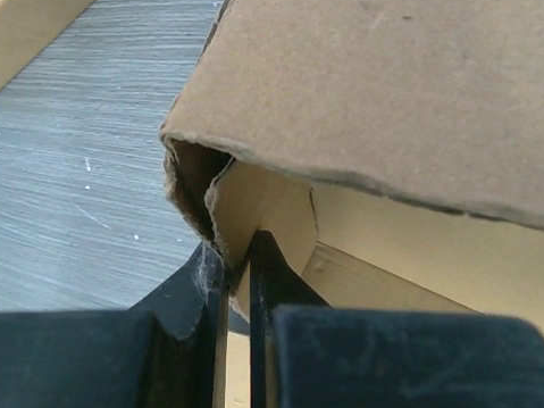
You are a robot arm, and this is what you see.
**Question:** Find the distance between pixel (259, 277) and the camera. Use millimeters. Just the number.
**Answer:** 103

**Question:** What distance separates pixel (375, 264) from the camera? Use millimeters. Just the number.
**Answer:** 249

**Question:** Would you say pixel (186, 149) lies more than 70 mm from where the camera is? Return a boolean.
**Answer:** True

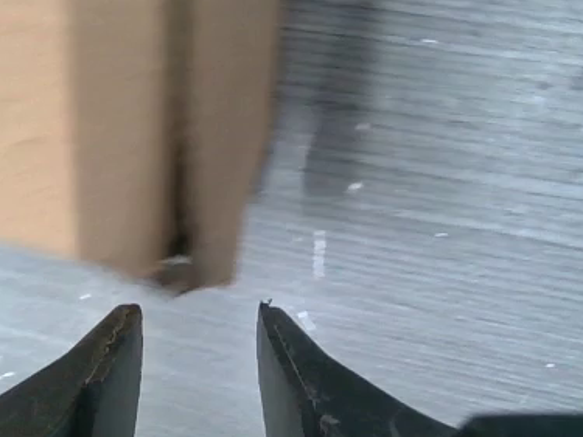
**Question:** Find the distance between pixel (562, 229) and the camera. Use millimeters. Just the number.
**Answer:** 165

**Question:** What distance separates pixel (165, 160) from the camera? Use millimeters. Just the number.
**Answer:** 111

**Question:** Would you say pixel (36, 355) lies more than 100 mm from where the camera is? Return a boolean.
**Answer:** True

